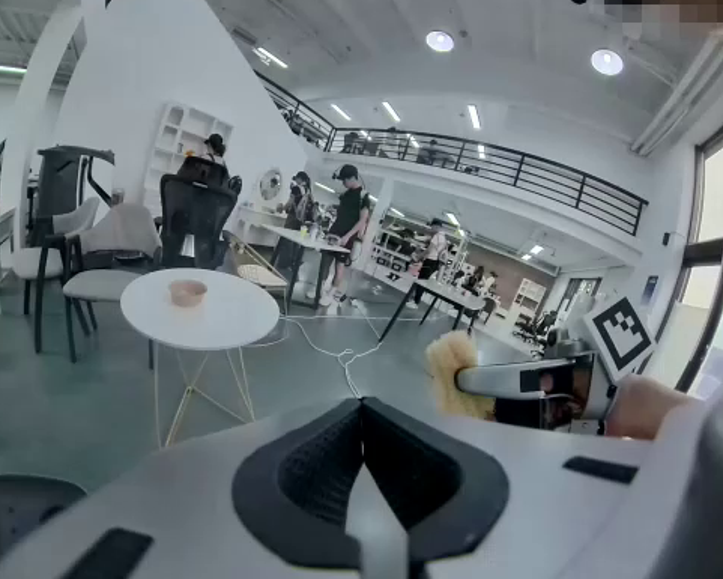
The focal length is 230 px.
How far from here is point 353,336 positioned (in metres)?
2.29

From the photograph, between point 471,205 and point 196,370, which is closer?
point 196,370

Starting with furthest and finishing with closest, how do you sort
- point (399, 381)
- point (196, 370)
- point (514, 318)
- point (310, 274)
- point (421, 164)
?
point (514, 318) > point (421, 164) > point (310, 274) > point (399, 381) > point (196, 370)

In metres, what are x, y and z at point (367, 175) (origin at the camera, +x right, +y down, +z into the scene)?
(0.156, -2.763, 5.108)

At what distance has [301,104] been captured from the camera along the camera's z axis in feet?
15.59

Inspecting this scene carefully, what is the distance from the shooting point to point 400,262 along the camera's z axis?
4877 millimetres

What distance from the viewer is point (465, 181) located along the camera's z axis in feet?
13.12

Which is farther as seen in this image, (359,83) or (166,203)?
(359,83)

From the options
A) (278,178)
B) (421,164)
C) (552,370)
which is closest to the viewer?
(552,370)

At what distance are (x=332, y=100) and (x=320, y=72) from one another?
2.701 ft

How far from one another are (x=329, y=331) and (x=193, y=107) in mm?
3388

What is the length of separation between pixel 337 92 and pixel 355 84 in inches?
23.82

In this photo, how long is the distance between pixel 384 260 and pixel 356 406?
5.04 m

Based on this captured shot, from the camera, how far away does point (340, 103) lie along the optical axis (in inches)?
190.34

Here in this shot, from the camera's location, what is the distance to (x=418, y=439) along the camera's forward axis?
7.1 cm

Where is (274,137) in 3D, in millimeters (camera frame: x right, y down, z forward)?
(-1499, -2626, 3309)

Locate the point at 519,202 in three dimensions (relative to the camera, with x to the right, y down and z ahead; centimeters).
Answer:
(296.8, -161.3, 361.0)

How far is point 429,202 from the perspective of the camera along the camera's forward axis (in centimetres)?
509.3

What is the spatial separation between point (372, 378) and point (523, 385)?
1.68m

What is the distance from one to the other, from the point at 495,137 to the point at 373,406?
19.471 ft

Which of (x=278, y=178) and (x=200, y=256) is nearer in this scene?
(x=200, y=256)

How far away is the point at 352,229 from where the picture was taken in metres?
2.43

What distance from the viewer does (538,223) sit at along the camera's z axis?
11.715 feet
